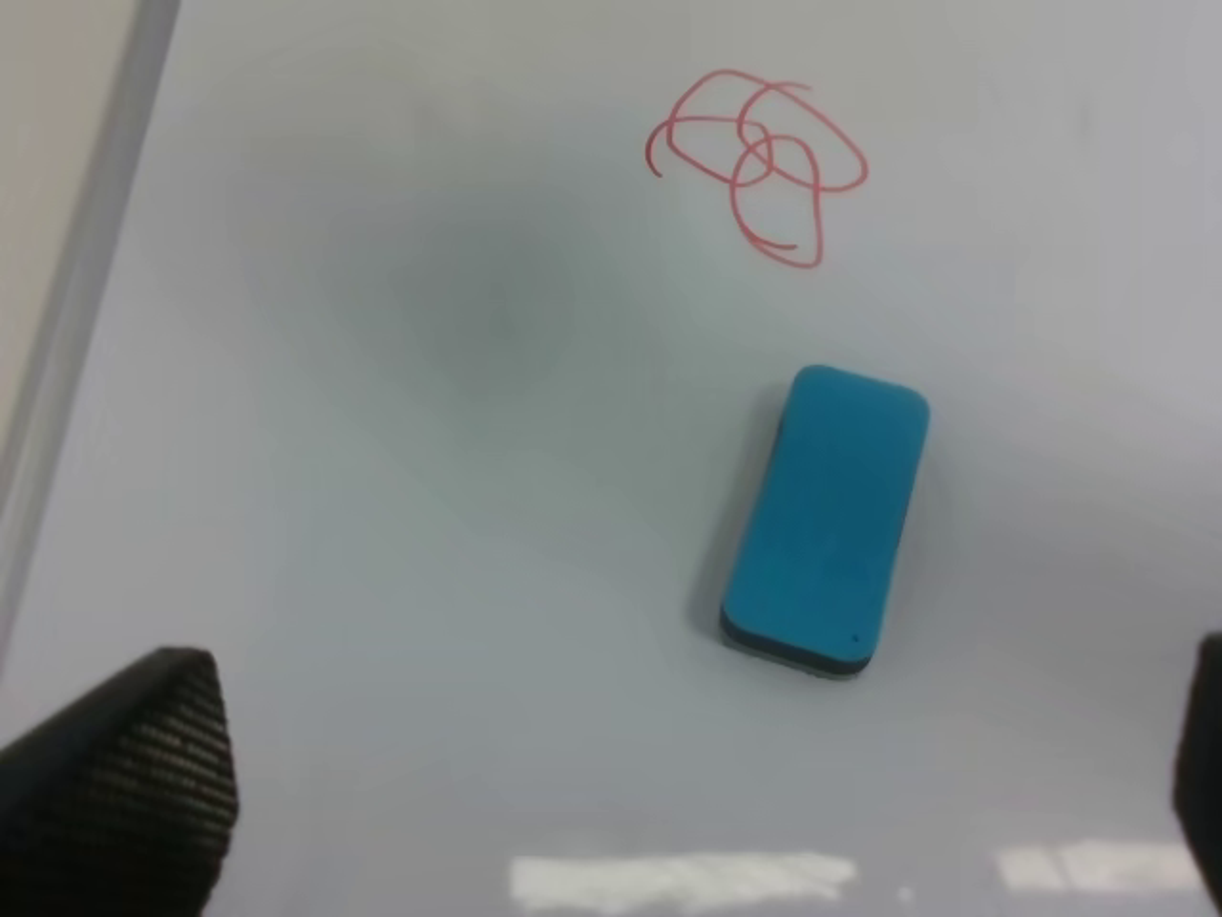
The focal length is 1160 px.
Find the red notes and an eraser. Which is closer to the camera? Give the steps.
Red notes: pixel (762, 161), depth: about 48.5 cm
Eraser: pixel (825, 518), depth: about 39.9 cm
Depths: 39.9 < 48.5
Closer to the camera: eraser
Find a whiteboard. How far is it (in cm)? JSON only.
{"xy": [384, 480], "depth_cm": 41.3}
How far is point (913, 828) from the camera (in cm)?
36.5
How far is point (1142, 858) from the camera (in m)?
0.36
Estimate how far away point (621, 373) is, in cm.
43.7
